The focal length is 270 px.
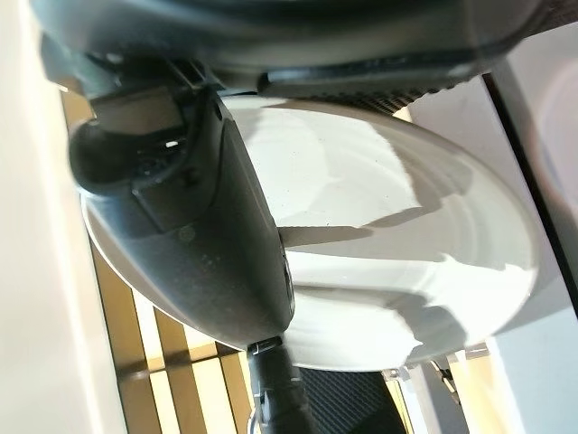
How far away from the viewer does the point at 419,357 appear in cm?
16.3

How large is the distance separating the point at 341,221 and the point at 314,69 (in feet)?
0.280

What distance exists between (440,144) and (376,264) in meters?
0.077

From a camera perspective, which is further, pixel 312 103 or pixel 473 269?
pixel 473 269

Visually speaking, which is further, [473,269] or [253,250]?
[473,269]

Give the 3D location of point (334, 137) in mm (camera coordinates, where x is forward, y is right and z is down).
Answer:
(88, 15, -29)

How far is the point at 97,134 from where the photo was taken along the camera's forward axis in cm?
4.8

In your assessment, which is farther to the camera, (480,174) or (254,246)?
(480,174)

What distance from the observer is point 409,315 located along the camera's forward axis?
161 mm

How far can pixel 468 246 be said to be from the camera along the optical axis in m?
0.117

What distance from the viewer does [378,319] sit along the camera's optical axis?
17.2 centimetres

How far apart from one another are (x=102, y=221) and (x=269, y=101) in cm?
5.2

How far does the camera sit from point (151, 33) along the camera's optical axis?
40 millimetres

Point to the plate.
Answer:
[389, 235]

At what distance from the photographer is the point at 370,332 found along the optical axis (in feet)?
0.587

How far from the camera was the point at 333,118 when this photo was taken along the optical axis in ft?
0.258

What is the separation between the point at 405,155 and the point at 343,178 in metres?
0.025

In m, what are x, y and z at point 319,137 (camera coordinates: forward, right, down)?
(0.090, 0.010, -0.029)
